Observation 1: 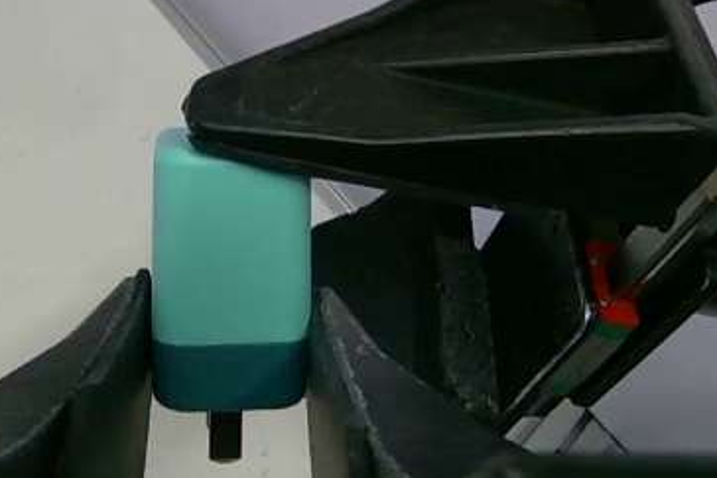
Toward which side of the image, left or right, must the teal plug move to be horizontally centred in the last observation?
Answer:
right
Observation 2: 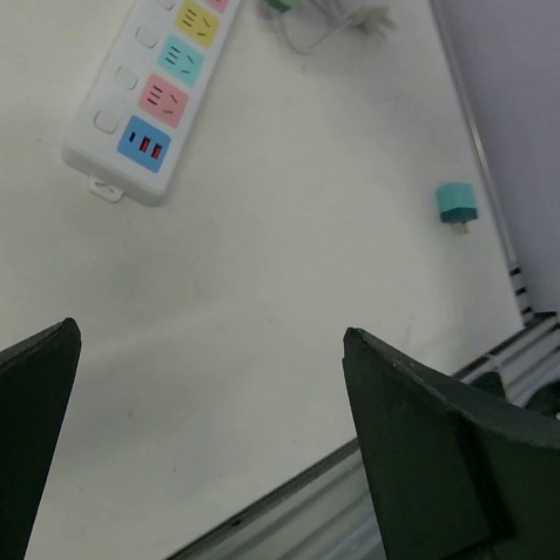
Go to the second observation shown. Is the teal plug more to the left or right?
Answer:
right
